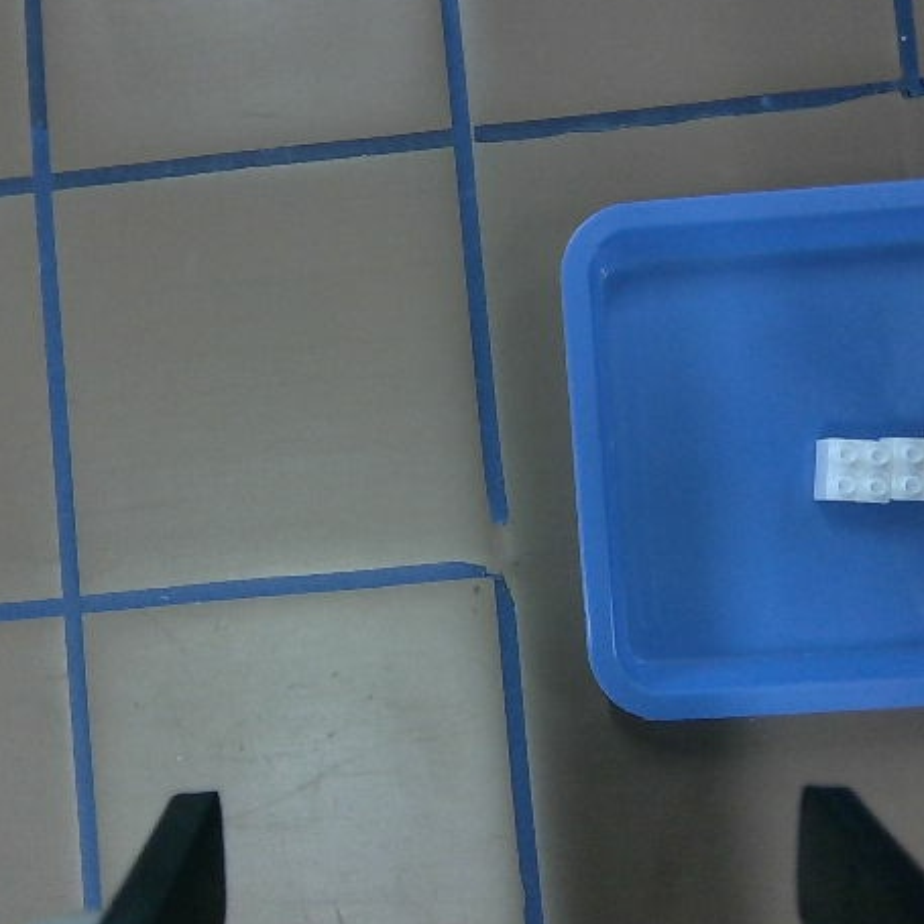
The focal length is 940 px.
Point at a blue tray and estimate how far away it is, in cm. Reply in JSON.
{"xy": [747, 326], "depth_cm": 51.2}
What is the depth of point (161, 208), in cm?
53.3
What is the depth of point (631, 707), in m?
0.472
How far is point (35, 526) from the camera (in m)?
0.529
